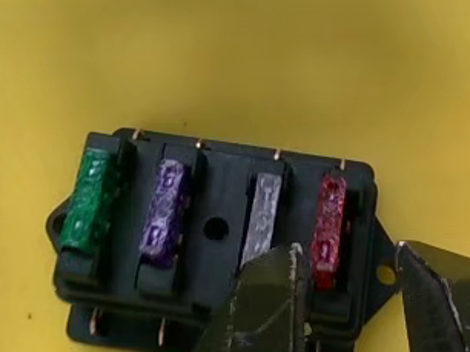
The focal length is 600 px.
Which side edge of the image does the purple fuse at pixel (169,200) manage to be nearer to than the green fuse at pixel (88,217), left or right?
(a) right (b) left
(a) right

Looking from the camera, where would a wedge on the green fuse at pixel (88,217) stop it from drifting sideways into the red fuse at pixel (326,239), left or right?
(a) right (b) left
(a) right

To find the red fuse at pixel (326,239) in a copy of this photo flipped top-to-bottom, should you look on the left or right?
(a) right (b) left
(a) right

